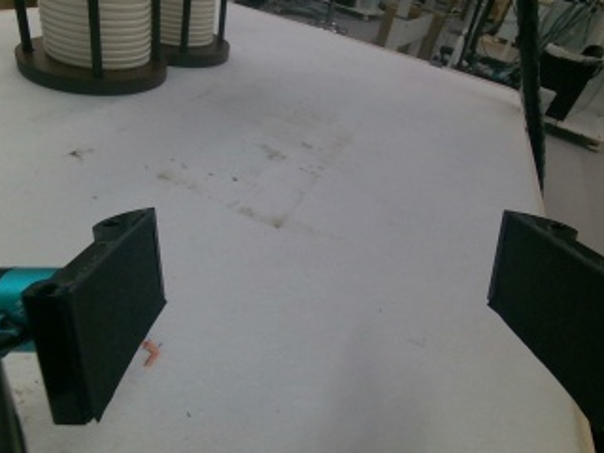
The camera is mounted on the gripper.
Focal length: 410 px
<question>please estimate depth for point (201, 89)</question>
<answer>33.3 cm</answer>
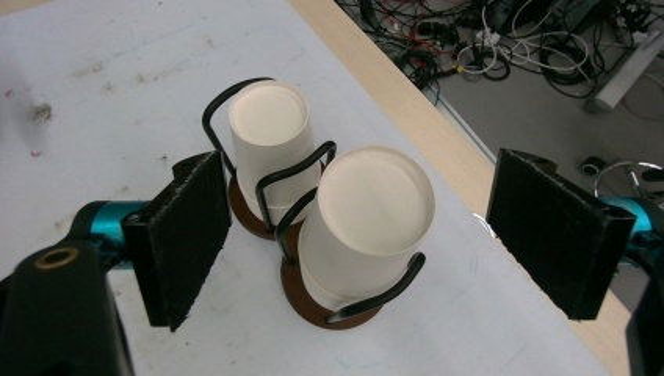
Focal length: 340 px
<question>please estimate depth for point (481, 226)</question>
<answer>36.5 cm</answer>
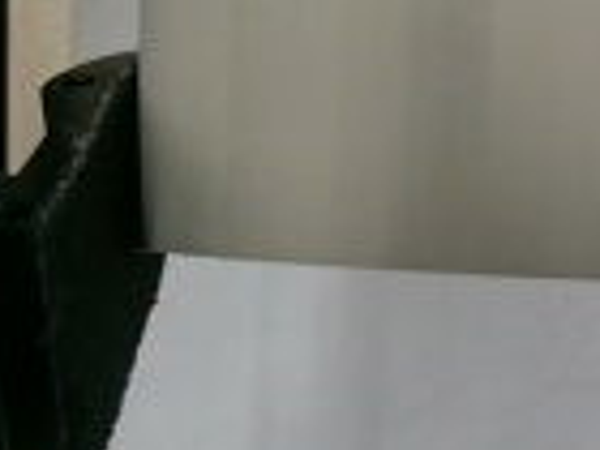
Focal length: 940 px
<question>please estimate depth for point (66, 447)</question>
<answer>7.1 cm</answer>
